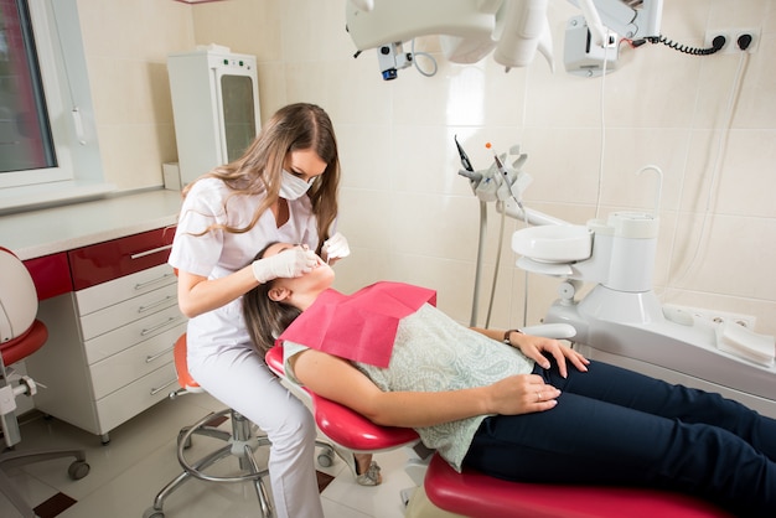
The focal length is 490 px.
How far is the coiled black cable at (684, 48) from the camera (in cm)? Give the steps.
Edges: (645, 42), (726, 42)
Physical size ≈ 27.1 cm
Size in pixels = 726 - 645 = 81 px
Depth = focal length * physical size / size in pixels = 490 * 27.1 / 81 = 163.9 cm
